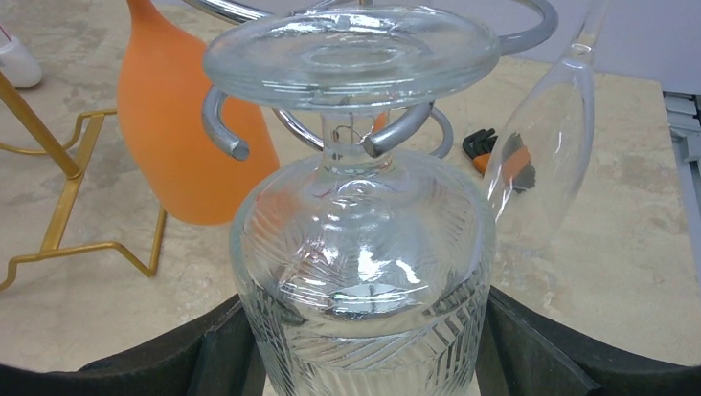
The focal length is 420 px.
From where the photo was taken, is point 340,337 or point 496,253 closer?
point 340,337

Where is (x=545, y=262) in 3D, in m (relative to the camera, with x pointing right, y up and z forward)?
(0.154, -0.051, 0.316)

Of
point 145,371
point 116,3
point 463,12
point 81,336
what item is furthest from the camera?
point 116,3

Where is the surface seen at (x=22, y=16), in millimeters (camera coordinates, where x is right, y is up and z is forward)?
(-435, 241, 581)

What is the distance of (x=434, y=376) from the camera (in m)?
0.10

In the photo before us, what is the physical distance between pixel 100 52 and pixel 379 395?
0.57 m

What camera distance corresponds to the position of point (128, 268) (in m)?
0.34

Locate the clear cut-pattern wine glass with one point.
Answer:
(362,282)

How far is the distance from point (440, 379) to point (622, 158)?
0.37 metres

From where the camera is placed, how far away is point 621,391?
0.05 metres

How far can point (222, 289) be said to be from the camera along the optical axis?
1.054 ft

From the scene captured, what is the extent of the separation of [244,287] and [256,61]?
0.165 feet

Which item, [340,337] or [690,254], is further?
[690,254]

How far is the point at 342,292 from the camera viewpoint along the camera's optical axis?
8.9cm

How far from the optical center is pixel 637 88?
17.08 inches

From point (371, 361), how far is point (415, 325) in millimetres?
13

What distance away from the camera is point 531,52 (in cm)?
46.4

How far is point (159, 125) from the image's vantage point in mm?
218
